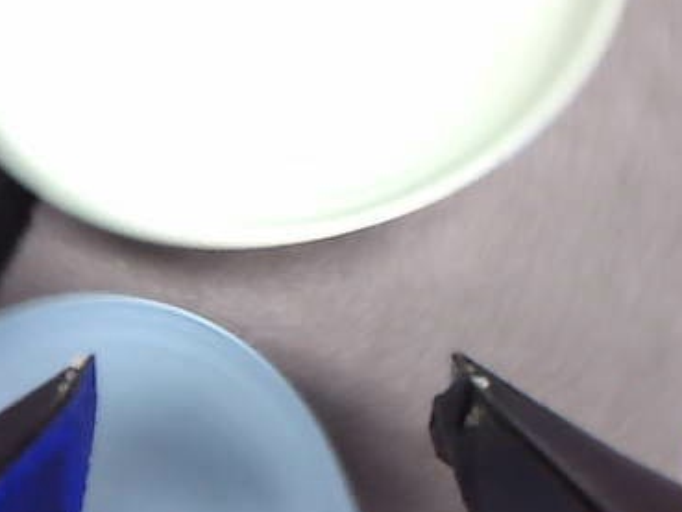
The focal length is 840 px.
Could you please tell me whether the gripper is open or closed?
It is open.
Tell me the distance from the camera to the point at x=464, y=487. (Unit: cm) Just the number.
12.6
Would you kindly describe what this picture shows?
A close-up view from above shows part of a very pale, rounded dish and part of a light blue round dish on a greyish-brown surface, with two dark gripper fingers reaching in from the lower edges.
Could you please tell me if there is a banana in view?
No, there isn't.
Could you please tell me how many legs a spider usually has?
Eight legs.
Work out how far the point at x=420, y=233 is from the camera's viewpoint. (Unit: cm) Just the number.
31.3
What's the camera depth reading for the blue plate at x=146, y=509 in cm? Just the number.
29.3
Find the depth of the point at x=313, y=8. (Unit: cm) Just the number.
30.4
